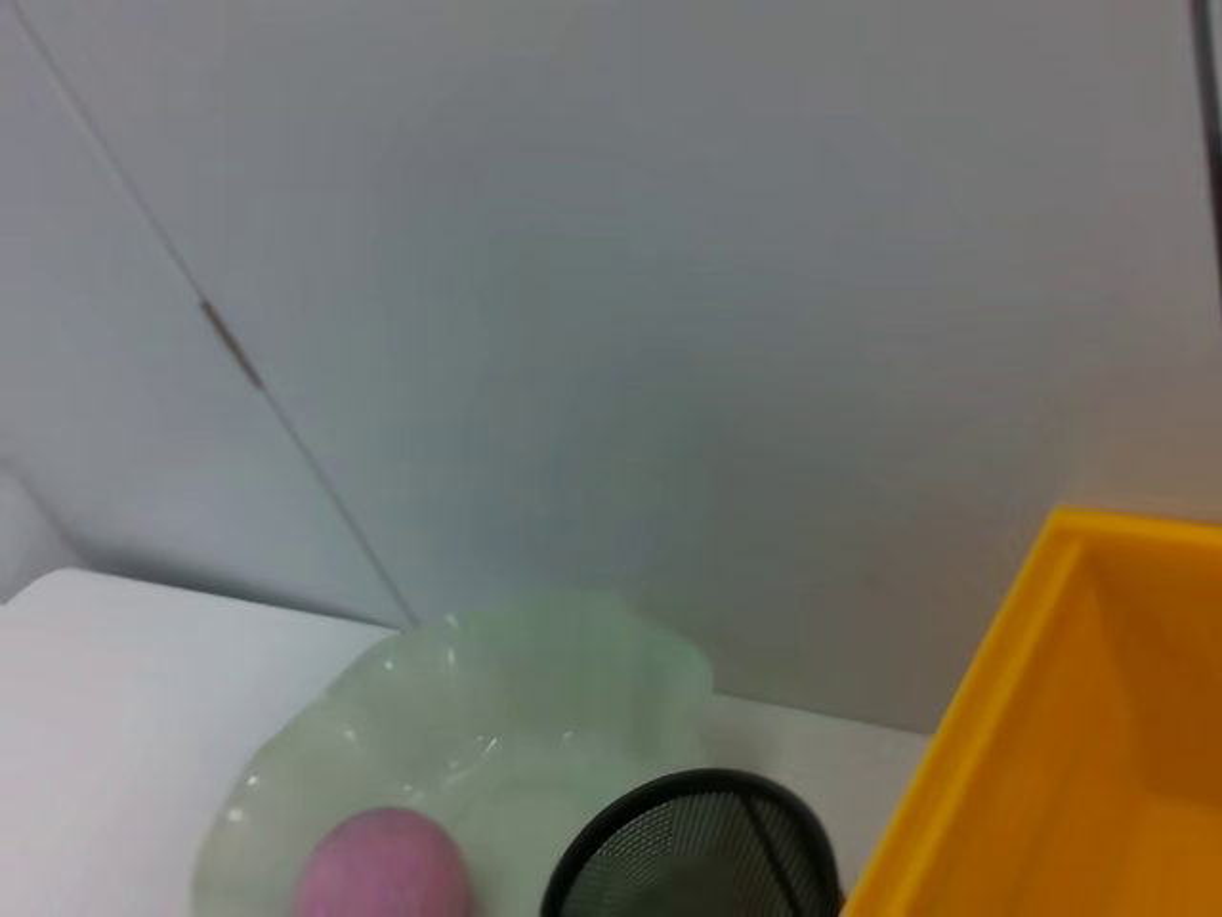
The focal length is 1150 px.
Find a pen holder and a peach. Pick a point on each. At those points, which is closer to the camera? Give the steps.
Pen holder: pixel (697, 849), depth ≈ 34.6 cm
Peach: pixel (384, 870), depth ≈ 41.5 cm
Compare the depths: 34.6 < 41.5
Answer: pen holder
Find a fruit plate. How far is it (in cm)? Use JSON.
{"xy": [556, 690], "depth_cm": 50.3}
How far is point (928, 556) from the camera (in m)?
0.38
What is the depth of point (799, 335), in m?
0.35
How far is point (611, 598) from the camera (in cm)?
49.1
